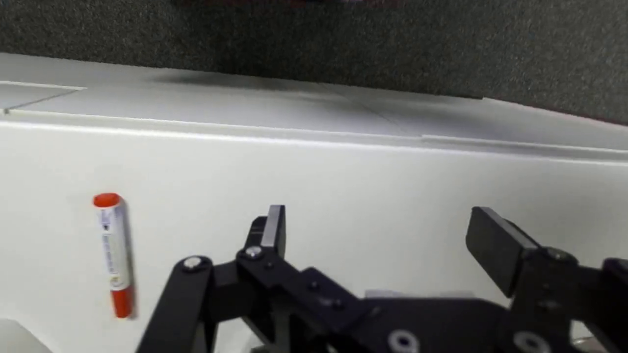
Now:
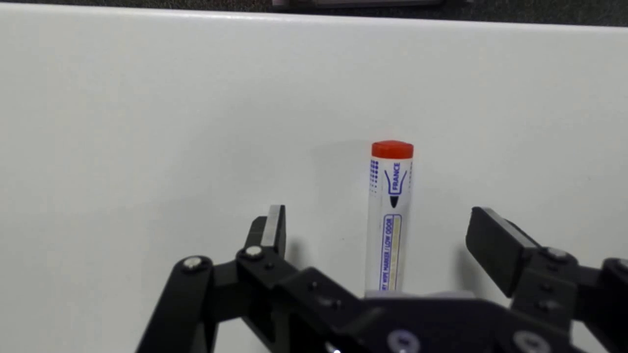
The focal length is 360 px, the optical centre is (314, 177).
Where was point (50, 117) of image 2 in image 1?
out of view
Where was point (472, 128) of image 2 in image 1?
[150, 185]
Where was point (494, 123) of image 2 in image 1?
[163, 182]
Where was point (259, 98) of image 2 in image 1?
[13, 169]
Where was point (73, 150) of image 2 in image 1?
out of view
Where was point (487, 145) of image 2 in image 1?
[161, 194]
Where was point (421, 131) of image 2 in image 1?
[119, 186]
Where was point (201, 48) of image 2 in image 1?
out of view
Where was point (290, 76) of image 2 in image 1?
[30, 158]
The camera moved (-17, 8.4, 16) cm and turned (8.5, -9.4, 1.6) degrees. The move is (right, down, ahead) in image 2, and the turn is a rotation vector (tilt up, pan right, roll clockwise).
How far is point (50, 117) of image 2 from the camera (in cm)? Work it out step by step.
Match in image 1: out of view, so can't triangulate
Estimated depth ≈ 17.0 cm
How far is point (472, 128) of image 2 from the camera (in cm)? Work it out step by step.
Match in image 1: (150, 185)
Lens distortion: small
Without the rotation = (150, 185) rotated by (-8.5, 9.4, -1.6) degrees = (216, 241)
Parallax in x = 216 - 472 = -256 px
Pixels from centre = 216 - 314 = -98 px
Depth = (focal length * move right - pixels from centre * move ahead) / parallax = (360 * (-17) - (-98) * 16) / (-256) = (-6120 - (-1568)) / (-256) = -4552 / (-256) = 17.8 cm
